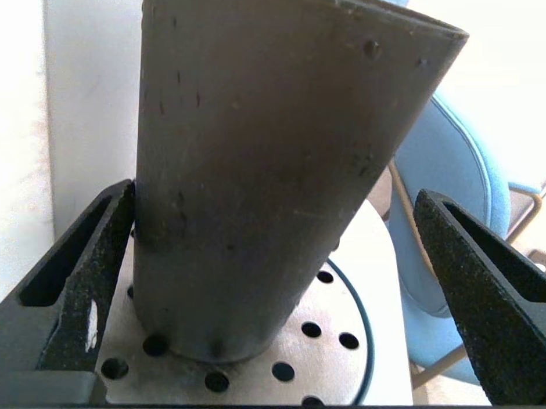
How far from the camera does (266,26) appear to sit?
7.0 cm

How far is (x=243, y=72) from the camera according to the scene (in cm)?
7.6

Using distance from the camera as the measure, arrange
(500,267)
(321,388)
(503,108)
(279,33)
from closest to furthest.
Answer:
(279,33)
(500,267)
(321,388)
(503,108)

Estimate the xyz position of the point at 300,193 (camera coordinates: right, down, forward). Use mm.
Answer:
(7, -3, 95)

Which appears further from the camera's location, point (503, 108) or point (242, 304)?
point (503, 108)

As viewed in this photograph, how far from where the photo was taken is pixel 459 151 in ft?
2.043

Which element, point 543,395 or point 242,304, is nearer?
point 543,395

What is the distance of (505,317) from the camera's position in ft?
0.273

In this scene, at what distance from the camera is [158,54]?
0.084 m

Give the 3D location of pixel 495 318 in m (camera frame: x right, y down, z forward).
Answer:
(0.049, 0.025, 0.086)

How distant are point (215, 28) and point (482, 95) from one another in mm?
1181

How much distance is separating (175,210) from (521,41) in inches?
46.20

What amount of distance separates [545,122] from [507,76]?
0.611ft

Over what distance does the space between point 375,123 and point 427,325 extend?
80.3cm

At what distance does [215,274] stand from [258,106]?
55 mm

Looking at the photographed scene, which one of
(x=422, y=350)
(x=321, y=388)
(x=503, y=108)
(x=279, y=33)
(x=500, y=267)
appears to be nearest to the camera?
(x=279, y=33)

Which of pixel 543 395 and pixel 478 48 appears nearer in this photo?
pixel 543 395

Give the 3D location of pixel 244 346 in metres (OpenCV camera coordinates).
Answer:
(-0.011, 0.053, 0.139)

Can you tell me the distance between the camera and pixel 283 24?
70 millimetres

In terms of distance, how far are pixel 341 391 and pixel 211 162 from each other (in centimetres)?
10.7

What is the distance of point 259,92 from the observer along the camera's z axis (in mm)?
78

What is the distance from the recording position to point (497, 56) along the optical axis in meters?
1.014

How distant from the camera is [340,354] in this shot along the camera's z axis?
161 millimetres
